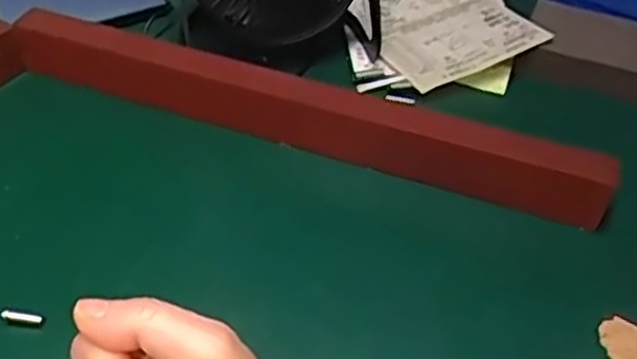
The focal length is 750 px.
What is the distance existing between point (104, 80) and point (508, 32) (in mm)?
293

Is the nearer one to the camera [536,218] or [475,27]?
[536,218]

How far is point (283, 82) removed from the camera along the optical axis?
470mm

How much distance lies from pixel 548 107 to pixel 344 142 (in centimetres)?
18.4

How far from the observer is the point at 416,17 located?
0.60 metres

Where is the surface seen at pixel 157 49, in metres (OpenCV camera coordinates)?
(-0.107, -0.086, 0.494)

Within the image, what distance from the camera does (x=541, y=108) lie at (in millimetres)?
570

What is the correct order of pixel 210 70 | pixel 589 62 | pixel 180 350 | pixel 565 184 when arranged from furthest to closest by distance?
1. pixel 589 62
2. pixel 210 70
3. pixel 565 184
4. pixel 180 350

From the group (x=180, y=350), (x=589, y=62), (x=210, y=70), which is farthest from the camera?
(x=589, y=62)

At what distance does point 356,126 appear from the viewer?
462 millimetres

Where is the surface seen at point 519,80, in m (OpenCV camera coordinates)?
(0.144, -0.071, 0.560)

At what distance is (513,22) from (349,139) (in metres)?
0.18

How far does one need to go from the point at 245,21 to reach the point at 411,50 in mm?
126

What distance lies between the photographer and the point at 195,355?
0.24m

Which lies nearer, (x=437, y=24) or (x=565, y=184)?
(x=565, y=184)

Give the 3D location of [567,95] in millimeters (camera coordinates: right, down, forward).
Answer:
(179, -60, 563)

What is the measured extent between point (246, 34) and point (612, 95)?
262 mm

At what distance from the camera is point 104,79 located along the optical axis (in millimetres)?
508

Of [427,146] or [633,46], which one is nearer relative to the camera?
[427,146]

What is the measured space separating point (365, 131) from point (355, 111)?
0.01 meters

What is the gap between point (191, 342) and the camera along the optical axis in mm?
247

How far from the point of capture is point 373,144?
0.47 metres

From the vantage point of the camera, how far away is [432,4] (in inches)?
24.06
